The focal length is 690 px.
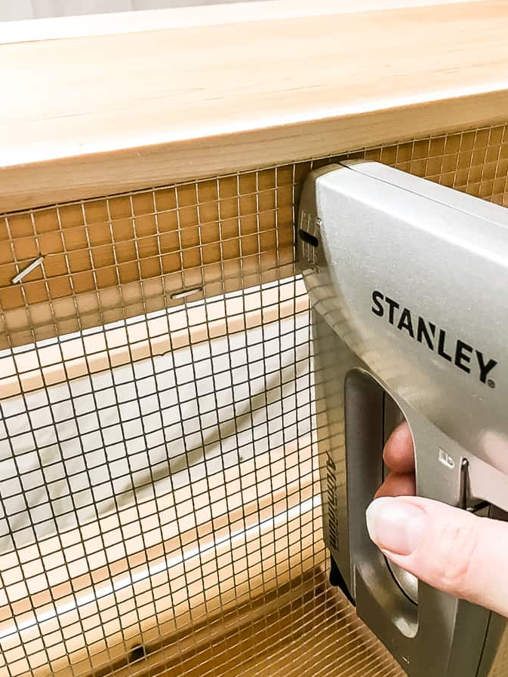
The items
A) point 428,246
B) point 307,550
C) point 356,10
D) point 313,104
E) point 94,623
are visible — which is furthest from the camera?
point 356,10

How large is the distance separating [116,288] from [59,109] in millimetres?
83

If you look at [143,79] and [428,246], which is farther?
[143,79]

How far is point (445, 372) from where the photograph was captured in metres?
0.26

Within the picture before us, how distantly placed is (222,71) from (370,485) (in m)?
0.25

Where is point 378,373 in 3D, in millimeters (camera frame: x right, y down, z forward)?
(59, 17, 325)

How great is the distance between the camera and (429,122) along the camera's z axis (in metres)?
0.32

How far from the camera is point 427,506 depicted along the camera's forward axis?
283mm

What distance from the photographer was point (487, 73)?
0.36m

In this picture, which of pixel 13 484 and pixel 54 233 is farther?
pixel 13 484

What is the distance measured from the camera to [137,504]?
14.3 inches

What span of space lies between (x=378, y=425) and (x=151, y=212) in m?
0.19

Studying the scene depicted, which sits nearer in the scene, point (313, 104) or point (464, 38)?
point (313, 104)

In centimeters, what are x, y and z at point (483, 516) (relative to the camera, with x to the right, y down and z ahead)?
(11, 8, 31)

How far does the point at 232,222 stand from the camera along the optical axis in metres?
0.31

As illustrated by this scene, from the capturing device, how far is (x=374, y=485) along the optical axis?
1.38ft

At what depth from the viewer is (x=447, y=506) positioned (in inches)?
10.9

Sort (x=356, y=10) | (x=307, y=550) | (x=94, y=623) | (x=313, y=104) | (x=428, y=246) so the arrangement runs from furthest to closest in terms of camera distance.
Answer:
1. (x=356, y=10)
2. (x=307, y=550)
3. (x=94, y=623)
4. (x=313, y=104)
5. (x=428, y=246)

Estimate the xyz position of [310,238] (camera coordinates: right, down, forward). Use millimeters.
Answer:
(26, -46, 322)

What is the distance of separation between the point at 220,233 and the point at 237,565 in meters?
0.26

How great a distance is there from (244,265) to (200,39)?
0.21 m

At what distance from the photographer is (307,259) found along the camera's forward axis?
0.33m

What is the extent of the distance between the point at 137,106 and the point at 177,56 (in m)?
0.12
